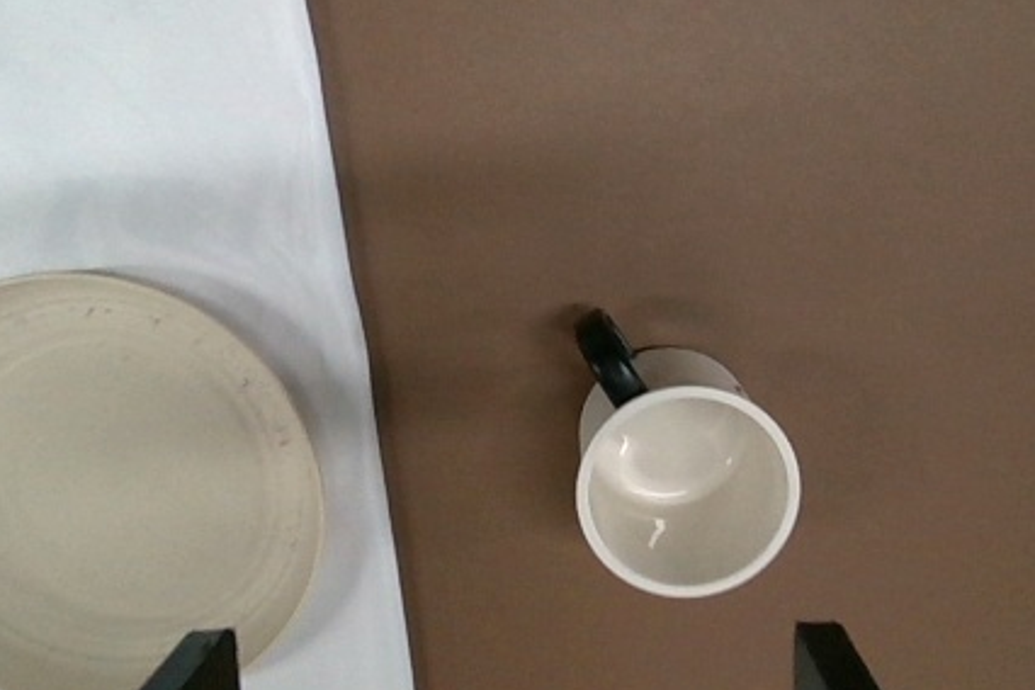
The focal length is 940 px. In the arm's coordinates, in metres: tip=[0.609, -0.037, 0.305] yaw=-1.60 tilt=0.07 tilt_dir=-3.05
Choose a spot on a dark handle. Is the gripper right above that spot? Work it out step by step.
Dark handle: pixel (603, 343)
Spot straight below the gripper: (545, 305)
Gap right in the picture ≈ 0.027 m
Gap up in the picture ≈ -0.009 m
Picture right, in the arm's axes = (cos(yaw), sin(yaw)) = (cos(-1.60), sin(-1.60)) = (-0.029, -1.000)
Picture up, in the arm's axes = (-sin(yaw), cos(yaw)) = (1.000, -0.029)
Move = gap right · picture right + gap up · picture up = 0.027 · (-0.029, -1.000) + (-0.009) · (1.000, -0.029) = (-0.010, -0.027) m
Goal = tip + move = (0.609, -0.037) + (-0.010, -0.027) = (0.599, -0.064) m
Length of the move = √((-0.010)² + (-0.027)²) = 0.029 m
Lined up (within 0.02 m)? 0.029 ≥ 0.02, so no
